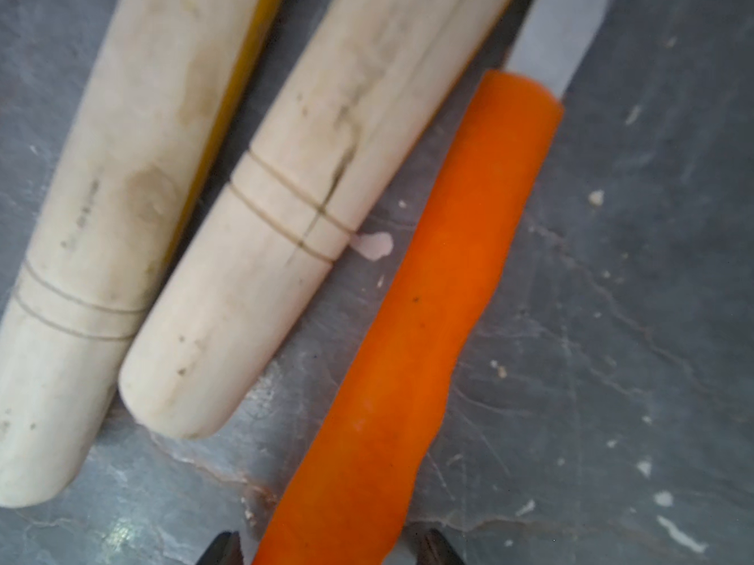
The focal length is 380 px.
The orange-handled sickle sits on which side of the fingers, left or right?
Right.
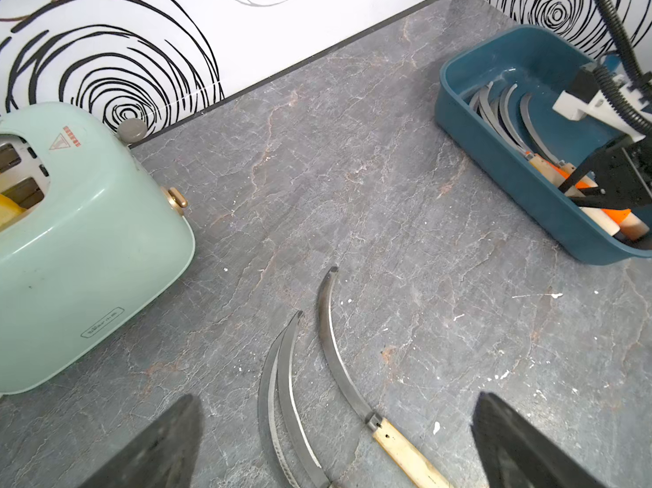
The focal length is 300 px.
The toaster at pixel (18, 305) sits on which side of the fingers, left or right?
Left.
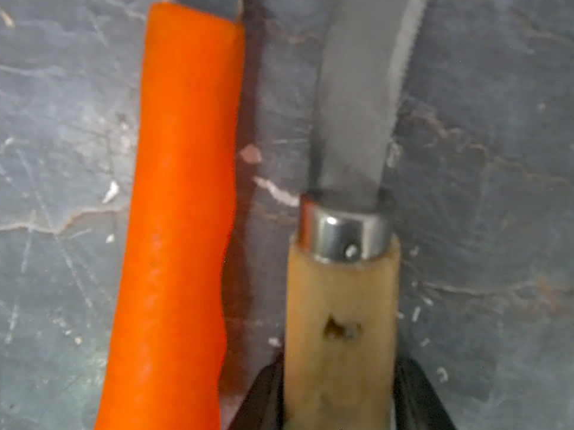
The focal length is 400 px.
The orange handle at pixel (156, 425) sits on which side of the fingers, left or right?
Left.
